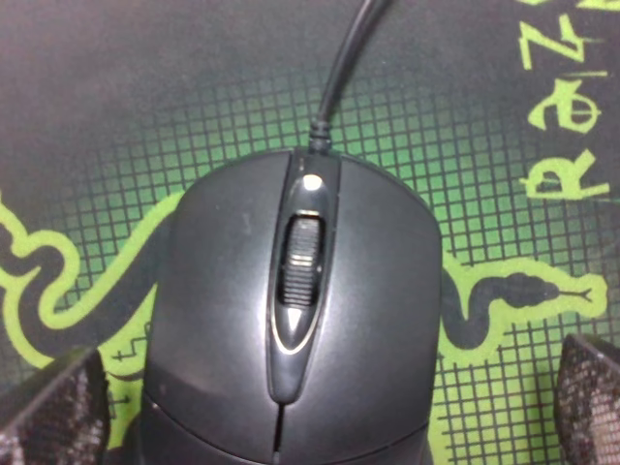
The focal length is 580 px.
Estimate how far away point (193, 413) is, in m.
0.108
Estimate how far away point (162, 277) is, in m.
0.117
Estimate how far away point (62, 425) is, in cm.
9.5
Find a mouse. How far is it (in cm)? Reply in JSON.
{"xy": [294, 333], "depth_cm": 11.0}
